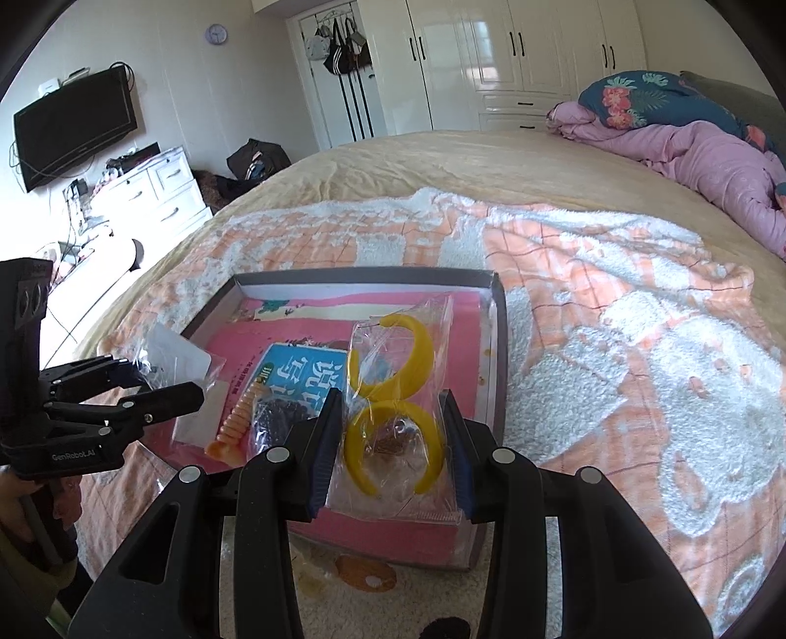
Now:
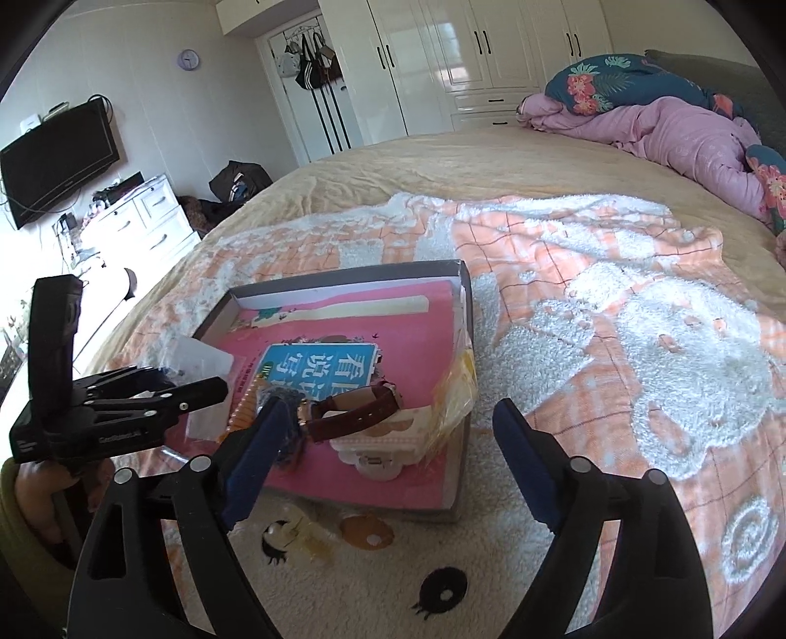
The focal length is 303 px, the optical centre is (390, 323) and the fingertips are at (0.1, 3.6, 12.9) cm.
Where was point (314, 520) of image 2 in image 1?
[308, 557]
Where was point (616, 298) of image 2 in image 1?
[651, 332]
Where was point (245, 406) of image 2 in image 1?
[238, 414]
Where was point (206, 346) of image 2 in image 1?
[185, 342]
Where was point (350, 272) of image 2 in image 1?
[367, 270]
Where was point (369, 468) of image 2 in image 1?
[376, 503]
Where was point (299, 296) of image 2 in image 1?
[309, 290]
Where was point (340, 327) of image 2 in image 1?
[351, 332]
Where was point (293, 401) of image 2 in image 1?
[293, 415]
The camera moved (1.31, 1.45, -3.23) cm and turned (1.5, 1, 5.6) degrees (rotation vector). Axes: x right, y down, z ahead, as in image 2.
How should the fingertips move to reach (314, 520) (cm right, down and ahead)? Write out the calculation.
Match in image 1: (308, 557)
Lens distortion: too large to triangulate
Depth ≈ 15.0 cm
Right of the camera ≈ -4.6 cm
Down from the camera ≈ 11.9 cm
Offset = (right, down, depth) - fingertips = (-4.6, 11.9, 15.0) - (0.1, 3.6, 12.9) = (-4.7, 8.3, 2.1) cm
Between the fingers? no
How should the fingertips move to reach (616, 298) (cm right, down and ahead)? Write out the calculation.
Match in image 1: (651, 332)
Lens distortion: too large to triangulate
Depth ≈ 23.3 cm
Right of the camera ≈ 22.1 cm
Down from the camera ≈ -2.4 cm
Offset = (right, down, depth) - fingertips = (22.1, -2.4, 23.3) - (0.1, 3.6, 12.9) = (22.0, -6.0, 10.4) cm
Between the fingers? no
